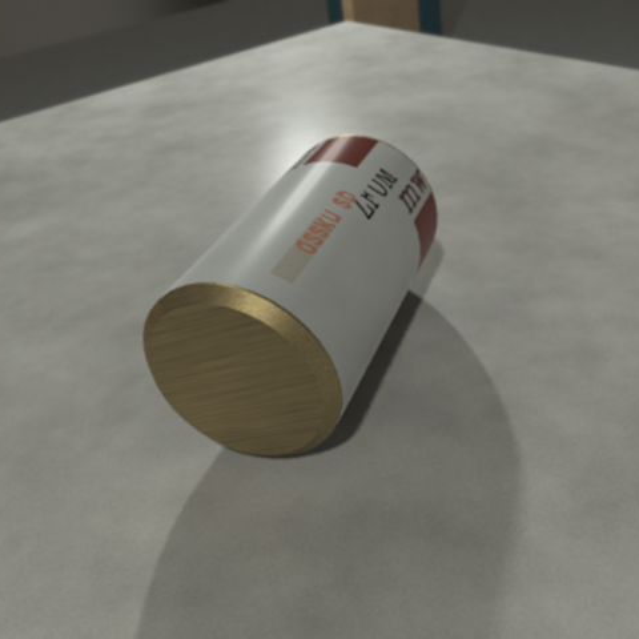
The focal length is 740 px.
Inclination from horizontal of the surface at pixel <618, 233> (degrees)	0°
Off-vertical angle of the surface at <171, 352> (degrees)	0°
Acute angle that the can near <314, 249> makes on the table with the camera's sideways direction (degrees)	68°
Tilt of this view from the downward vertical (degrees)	57°
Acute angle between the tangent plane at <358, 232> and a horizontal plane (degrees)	45°
